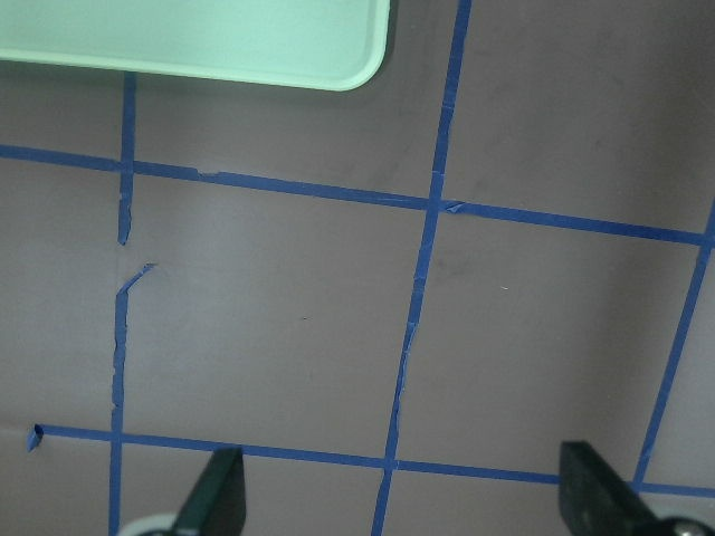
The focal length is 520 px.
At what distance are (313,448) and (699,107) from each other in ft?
1.40

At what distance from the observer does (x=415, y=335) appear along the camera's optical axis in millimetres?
442

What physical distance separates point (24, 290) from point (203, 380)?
0.530 feet

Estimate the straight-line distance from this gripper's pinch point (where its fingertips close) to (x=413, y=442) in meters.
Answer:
0.32

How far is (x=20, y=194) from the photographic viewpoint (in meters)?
0.40

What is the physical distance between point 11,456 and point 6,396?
58 millimetres

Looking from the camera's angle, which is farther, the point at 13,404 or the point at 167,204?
the point at 13,404

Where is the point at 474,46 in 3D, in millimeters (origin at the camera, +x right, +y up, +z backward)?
(87, 169, -390)

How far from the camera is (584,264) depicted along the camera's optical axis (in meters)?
0.43

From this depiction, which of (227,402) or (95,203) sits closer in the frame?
(95,203)

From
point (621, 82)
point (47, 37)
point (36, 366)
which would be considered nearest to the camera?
point (47, 37)

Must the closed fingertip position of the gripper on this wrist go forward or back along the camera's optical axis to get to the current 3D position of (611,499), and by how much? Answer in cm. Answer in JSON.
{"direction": "back", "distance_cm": 4.6}

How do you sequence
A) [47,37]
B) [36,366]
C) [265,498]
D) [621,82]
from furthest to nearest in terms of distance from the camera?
[265,498] → [36,366] → [621,82] → [47,37]

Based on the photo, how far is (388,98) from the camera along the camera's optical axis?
396 millimetres

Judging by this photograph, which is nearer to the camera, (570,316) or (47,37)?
(47,37)

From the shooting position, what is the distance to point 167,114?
0.39m

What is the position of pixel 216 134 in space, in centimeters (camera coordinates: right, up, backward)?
(-11.0, 10.4, -39.7)

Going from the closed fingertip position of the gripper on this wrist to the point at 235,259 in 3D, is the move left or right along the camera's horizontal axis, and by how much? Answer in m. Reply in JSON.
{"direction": "left", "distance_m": 0.113}

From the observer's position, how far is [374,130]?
40.2 cm

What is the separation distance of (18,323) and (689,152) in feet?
1.85

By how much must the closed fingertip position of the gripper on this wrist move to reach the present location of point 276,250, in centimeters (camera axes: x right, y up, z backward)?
(-7.9, 7.3, -26.0)

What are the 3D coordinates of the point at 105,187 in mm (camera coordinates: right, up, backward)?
(-197, 65, -403)

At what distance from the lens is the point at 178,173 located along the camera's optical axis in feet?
1.32

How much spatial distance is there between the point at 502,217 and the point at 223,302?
0.24 m

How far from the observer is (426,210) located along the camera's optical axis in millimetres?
418

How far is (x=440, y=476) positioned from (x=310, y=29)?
394mm

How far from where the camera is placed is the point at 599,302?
1.449ft
